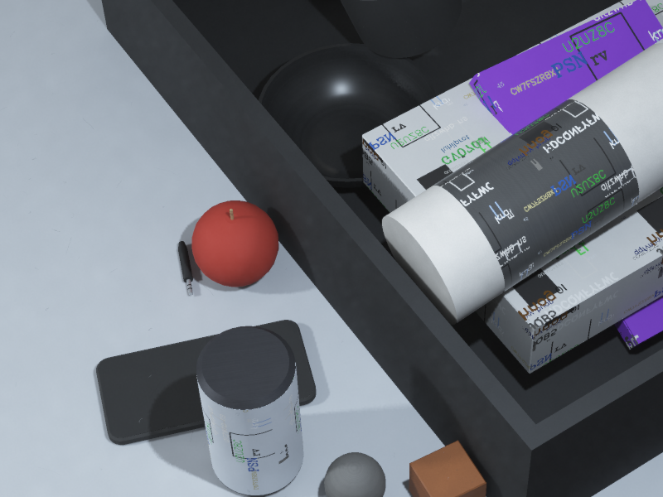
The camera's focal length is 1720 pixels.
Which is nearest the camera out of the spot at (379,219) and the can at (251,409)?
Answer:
the can at (251,409)
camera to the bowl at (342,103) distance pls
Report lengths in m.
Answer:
1.43 m
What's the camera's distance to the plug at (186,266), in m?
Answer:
1.33 m
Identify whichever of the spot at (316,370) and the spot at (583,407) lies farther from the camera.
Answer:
the spot at (316,370)
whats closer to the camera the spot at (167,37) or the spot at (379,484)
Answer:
the spot at (379,484)
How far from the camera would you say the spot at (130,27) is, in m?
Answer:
1.44 m
